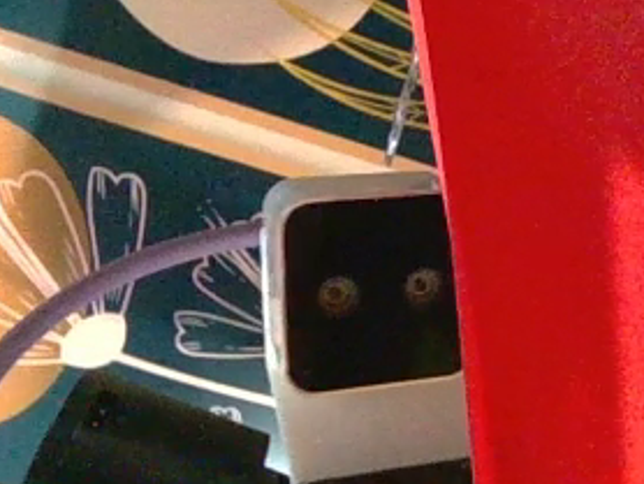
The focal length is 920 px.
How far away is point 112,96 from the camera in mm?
729

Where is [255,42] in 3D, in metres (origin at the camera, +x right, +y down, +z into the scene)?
(-0.049, -0.153, 0.714)

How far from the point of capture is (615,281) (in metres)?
0.101

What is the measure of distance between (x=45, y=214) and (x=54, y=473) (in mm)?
526

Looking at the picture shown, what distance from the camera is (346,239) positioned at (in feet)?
0.617

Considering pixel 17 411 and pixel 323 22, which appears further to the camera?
pixel 17 411

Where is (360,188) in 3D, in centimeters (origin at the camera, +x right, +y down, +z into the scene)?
(0.8, -1.1, 19.0)

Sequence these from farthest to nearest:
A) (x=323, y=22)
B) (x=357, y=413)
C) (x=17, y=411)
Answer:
1. (x=17, y=411)
2. (x=323, y=22)
3. (x=357, y=413)

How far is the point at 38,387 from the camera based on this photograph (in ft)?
2.475

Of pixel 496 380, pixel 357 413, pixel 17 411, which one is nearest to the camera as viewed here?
pixel 496 380

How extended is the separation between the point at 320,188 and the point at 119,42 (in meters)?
0.571

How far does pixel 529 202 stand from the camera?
0.325 feet

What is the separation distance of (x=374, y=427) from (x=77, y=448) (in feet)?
0.311

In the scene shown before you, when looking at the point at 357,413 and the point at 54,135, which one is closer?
the point at 357,413

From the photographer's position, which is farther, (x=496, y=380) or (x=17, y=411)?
(x=17, y=411)

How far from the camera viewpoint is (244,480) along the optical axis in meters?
0.262

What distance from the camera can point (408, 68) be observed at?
709 mm

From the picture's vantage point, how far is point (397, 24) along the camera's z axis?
704mm

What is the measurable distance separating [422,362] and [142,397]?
10.8 cm

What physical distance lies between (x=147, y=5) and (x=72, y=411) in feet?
1.680

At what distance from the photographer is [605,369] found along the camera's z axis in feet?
0.338

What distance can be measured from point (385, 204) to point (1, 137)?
61.4 cm

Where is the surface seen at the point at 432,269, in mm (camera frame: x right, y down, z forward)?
(24, 6, 193)
